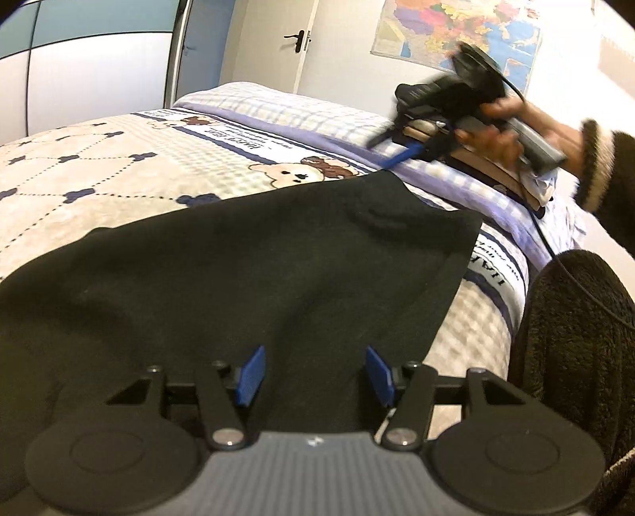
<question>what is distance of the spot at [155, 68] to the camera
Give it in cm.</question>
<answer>120 cm.</answer>
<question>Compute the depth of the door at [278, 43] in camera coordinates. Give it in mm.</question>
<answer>1706 mm.</answer>
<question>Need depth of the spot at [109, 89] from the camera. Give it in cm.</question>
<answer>107 cm.</answer>
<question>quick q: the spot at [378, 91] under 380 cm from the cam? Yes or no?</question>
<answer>Yes.</answer>
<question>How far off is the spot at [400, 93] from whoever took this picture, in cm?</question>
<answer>58 cm.</answer>
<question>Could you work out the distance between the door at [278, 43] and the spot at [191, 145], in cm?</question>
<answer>186 cm.</answer>
